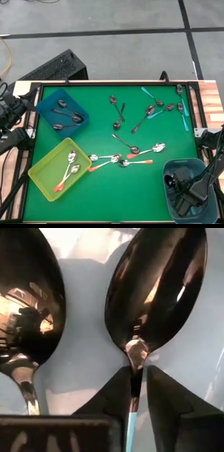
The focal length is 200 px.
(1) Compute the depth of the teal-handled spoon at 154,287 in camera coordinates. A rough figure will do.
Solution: roughly 91 mm
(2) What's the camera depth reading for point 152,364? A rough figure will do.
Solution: roughly 113 mm
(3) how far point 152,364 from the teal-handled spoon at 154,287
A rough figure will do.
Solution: roughly 44 mm
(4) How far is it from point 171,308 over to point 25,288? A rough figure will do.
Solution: roughly 65 mm
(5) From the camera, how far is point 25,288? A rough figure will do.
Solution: roughly 83 mm
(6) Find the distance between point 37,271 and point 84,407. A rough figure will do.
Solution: roughly 57 mm
